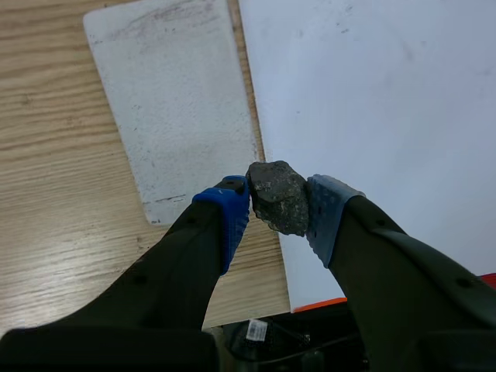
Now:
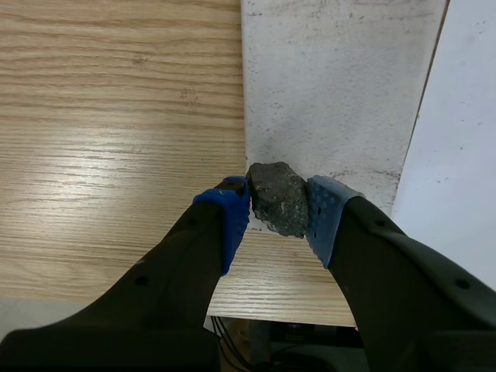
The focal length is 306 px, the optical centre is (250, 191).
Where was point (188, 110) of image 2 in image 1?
[76, 133]
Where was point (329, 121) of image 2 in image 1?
[181, 110]
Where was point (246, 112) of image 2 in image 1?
[114, 118]
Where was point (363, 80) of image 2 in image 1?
[193, 73]
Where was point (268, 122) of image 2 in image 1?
[134, 122]
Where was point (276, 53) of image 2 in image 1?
[122, 67]
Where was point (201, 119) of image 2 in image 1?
[89, 138]
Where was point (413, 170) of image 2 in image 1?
[272, 141]
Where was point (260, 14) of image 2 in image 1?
[101, 41]
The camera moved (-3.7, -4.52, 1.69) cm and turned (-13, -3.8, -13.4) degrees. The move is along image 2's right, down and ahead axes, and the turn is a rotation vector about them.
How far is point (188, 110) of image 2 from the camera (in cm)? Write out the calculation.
Match in image 1: (76, 133)
Lens distortion: small
Corrected for the turn = (76, 133) rotated by (13, 3.8, 13.4) degrees = (115, 21)
Shift in y = 21 - 110 = -89 px
Pixels from centre = 21 - 191 = -170 px
Depth = (focal length * move down - pixels from centre * move ahead) / shift = (306 * (-4.52) - (-170) * 1.69) / (-89) = (-1383.12 - (-287.3)) / (-89) = -1095.82 / (-89) = 12.3 cm
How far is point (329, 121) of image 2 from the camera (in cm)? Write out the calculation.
Match in image 1: (181, 110)
Lens distortion: small
Corrected for the turn = (181, 110) rotated by (13, 3.8, 13.4) degrees = (227, 18)
Shift in y = 18 - 121 = -103 px
Pixels from centre = 18 - 191 = -173 px
Depth = (focal length * move down - pixels from centre * move ahead) / shift = (306 * (-4.52) - (-173) * 1.69) / (-103) = (-1383.12 - (-292.37)) / (-103) = -1090.75 / (-103) = 10.6 cm
